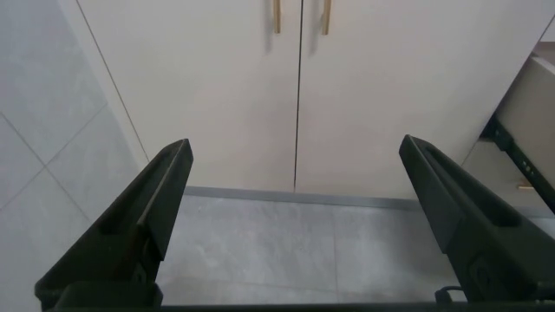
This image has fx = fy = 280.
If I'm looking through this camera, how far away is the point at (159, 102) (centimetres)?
Roughly 63.8 centimetres.
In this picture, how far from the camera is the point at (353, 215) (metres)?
The camera is 0.929 metres from the point at (353, 215).
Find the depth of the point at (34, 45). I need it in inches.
I'd estimate 17.9 inches.
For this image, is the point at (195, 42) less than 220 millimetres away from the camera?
No.
